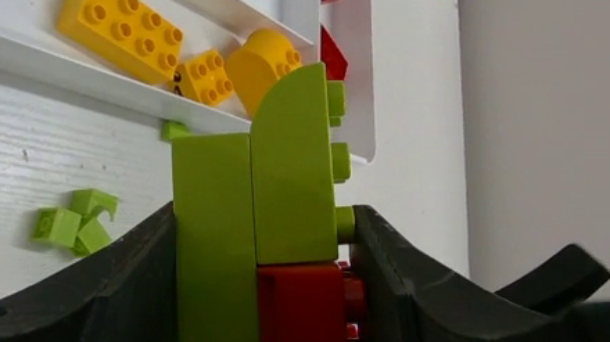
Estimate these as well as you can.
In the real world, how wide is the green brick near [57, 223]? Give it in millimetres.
That'd be about 19mm.
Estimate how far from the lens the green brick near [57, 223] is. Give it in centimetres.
It's roughly 24.4cm from the lens.
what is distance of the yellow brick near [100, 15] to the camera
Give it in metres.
Approximately 0.266m.
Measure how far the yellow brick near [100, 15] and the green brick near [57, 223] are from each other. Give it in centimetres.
10.3cm
